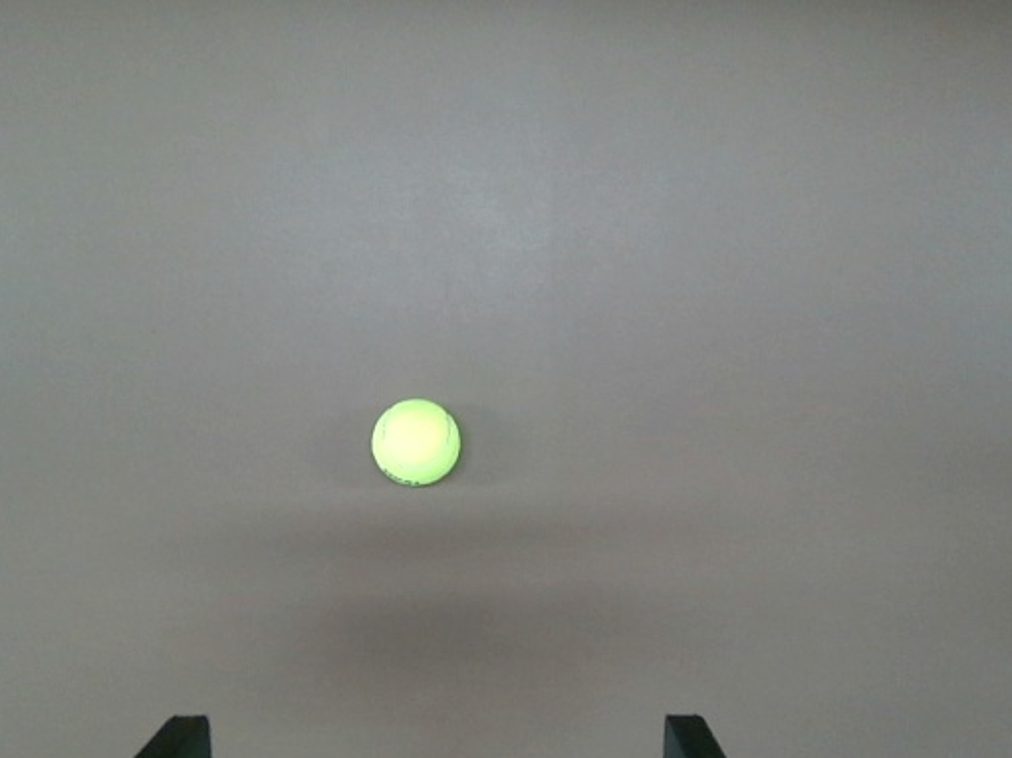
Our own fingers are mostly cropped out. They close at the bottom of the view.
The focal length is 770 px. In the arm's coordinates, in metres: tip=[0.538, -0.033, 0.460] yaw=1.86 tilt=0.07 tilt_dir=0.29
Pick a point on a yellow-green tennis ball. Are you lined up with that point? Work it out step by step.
Yellow-green tennis ball: at (413, 437)
Spot straight below the gripper: (475, 425)
Error right in the picture: about -0.045 m
Error up in the picture: about -0.001 m
Picture right, in the arm's axes = (cos(yaw), sin(yaw)) = (cos(1.86), sin(1.86)) = (-0.285, 0.958)
Picture up, in the arm's axes = (-sin(yaw), cos(yaw)) = (-0.958, -0.285)
Move = error right * picture right + error up * picture up = -0.045 * (-0.285, 0.958) + (-0.001) * (-0.958, -0.285) = (0.014, -0.043) m
Target = tip + move = (0.538, -0.033) + (0.014, -0.043) = (0.552, -0.076) m
Distance to move = sqrt(0.014^2 + (-0.043)^2) = 0.045 m
Lined up (within 0.02 m)? 0.045 >= 0.02, so no
